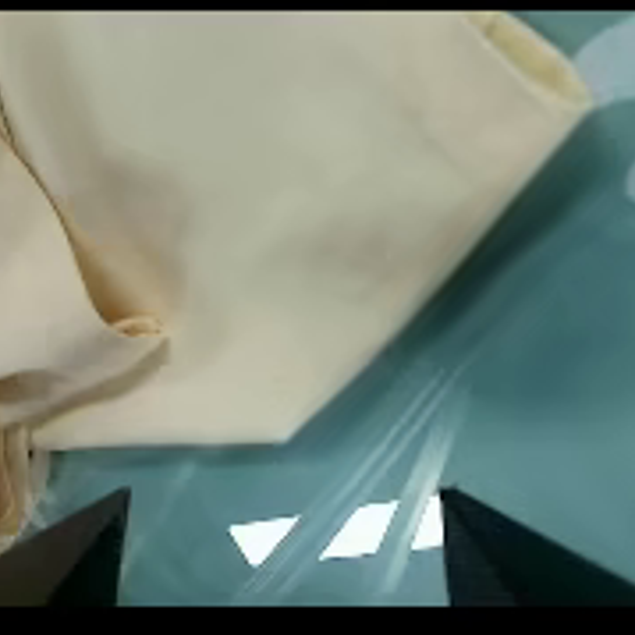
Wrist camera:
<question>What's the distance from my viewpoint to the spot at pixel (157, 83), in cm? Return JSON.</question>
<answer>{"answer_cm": 19.1}</answer>
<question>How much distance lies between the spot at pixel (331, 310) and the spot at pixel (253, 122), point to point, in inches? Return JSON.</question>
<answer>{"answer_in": 1.9}</answer>
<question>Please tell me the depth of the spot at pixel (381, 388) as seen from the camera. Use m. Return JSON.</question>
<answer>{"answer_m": 0.203}</answer>
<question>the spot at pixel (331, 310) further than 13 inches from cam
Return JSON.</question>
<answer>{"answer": false}</answer>
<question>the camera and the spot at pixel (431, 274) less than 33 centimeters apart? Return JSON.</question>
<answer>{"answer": true}</answer>
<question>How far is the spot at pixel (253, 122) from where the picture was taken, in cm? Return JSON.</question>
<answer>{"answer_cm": 18.3}</answer>
